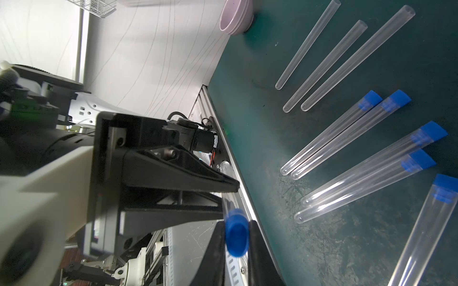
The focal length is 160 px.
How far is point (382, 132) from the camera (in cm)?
18.0
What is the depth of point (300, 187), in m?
0.245
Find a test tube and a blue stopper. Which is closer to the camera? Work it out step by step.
Test tube: at (406, 13), depth ~ 18.5 cm
Blue stopper: at (237, 233), depth ~ 8.4 cm
Compare the depths: 8.4 < 18.5
Answer: blue stopper
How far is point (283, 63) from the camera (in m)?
0.328
